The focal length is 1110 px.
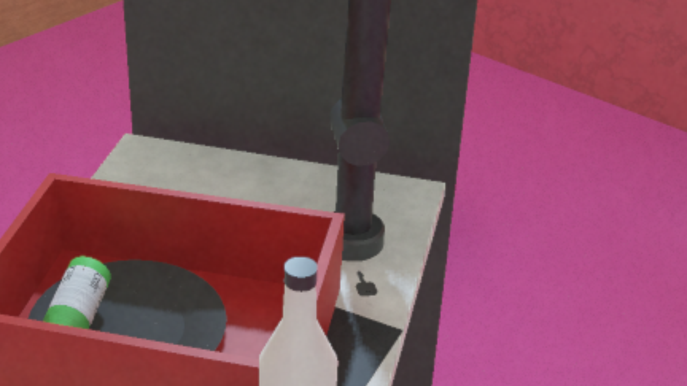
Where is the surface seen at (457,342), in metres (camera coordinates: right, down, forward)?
(0.279, 0.373, 2.808)

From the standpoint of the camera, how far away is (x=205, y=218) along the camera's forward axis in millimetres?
1430

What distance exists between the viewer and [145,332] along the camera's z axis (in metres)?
1.364

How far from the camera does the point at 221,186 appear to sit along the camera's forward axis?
5.448 feet

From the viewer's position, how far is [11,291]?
135.0 cm

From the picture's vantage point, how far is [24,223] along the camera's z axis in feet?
4.465

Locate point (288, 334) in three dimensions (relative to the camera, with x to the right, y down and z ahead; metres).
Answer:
(-0.052, 0.132, 1.036)

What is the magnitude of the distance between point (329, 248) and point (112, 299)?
301mm

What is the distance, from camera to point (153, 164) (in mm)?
1704

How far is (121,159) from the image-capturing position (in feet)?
5.616

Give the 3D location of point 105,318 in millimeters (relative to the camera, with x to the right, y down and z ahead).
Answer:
(-301, 160, 1383)

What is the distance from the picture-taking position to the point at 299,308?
1.019 m

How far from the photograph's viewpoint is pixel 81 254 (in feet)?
4.909
